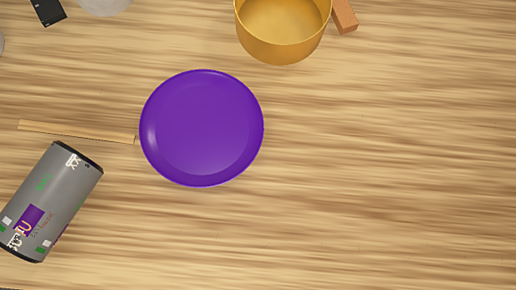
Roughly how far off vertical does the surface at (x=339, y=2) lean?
90°
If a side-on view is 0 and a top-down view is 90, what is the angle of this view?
74°
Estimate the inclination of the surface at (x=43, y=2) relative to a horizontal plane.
0°
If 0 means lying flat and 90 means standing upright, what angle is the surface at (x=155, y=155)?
26°
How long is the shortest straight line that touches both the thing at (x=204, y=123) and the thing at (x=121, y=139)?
0.4 inches
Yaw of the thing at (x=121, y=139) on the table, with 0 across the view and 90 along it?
7°
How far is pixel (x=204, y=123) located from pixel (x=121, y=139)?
4.0 inches
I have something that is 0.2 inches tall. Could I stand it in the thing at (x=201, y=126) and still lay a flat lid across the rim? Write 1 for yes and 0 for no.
1
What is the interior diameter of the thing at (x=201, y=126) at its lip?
5.8 inches
